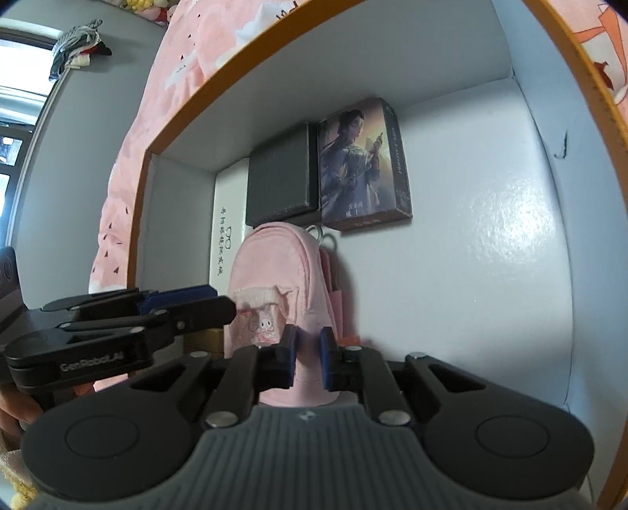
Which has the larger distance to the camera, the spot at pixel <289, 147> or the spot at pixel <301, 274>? spot at pixel <289, 147>
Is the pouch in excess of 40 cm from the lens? No.
